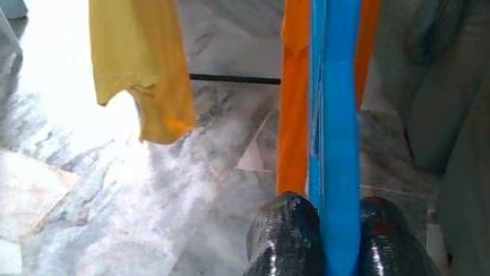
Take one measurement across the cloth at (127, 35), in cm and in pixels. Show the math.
True size ~ 14.8 cm
Opposite edges: (91, 42), (179, 26)
Size in the image = sqrt((179 - 91)**2 + (42 - 26)**2) = 89 px
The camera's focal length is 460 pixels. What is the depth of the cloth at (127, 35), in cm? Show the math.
Depth = focal length * true size / size in the image = 460 * 14.8 / 89 = 76.5 cm
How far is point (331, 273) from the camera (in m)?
0.070
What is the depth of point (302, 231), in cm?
7.3
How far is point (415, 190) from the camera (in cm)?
110.5
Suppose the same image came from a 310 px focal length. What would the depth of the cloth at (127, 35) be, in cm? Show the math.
Depth = focal length * true size / size in the image = 310 * 14.8 / 89 = 51.6 cm
